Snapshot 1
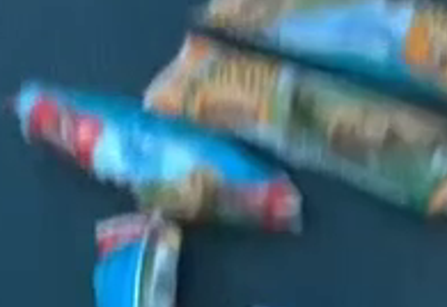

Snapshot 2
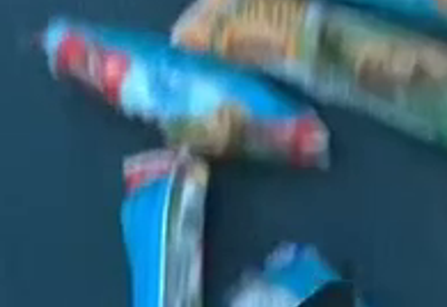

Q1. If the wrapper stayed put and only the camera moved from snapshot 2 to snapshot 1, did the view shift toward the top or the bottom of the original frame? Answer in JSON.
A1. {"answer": "the top"}

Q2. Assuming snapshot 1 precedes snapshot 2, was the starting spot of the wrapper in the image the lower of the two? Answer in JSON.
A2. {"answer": "yes"}

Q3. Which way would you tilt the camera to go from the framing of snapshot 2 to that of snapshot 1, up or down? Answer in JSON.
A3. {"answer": "up"}

